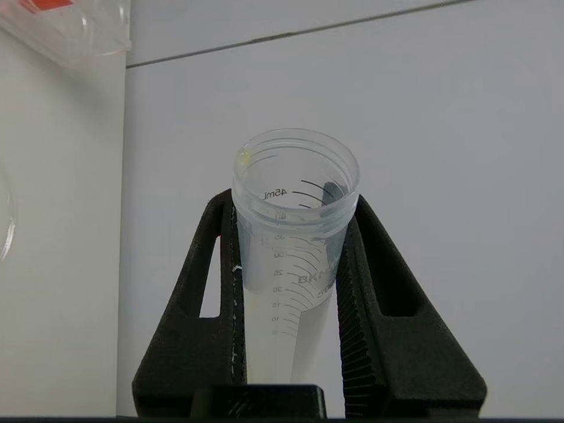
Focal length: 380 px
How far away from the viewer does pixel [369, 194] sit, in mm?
It's about 367 mm away.

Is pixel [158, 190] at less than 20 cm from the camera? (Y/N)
N.

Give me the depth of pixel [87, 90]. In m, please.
Around 0.373 m.

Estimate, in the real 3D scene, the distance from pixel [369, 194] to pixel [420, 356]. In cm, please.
It comes to 27.8 cm.

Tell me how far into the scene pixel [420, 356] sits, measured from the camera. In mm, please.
Approximately 99 mm.

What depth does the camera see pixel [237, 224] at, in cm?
The camera is 15.0 cm from pixel [237, 224].

